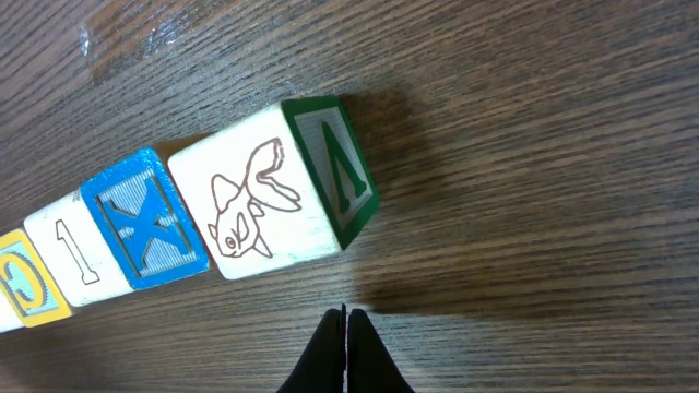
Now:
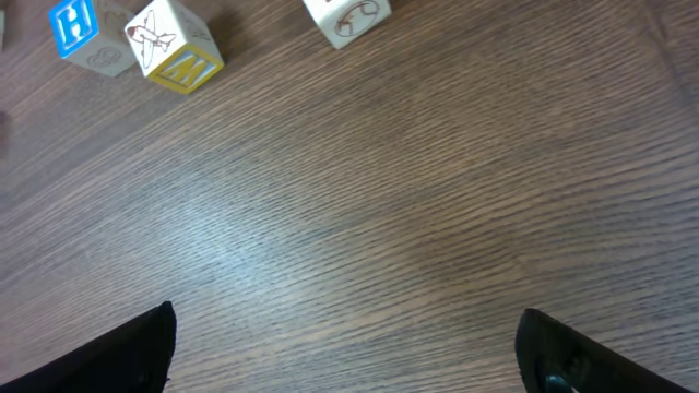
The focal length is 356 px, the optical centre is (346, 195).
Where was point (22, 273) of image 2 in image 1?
out of view
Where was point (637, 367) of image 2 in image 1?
on the gripper
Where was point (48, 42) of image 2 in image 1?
out of view
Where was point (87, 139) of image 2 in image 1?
out of view
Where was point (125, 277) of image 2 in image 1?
out of view
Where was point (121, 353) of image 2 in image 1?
on the gripper
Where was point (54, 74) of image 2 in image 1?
out of view
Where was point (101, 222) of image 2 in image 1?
out of view
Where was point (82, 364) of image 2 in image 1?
on the gripper
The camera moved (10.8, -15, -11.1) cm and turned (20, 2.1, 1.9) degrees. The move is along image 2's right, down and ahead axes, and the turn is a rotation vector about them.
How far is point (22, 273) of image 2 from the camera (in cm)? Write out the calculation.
Same point in image 1: out of view, so can't triangulate
Depth ~ 24.0 cm
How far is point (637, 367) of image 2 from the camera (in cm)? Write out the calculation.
Same point in image 1: it moves with the camera, so can't triangulate
Depth ~ 6.3 cm
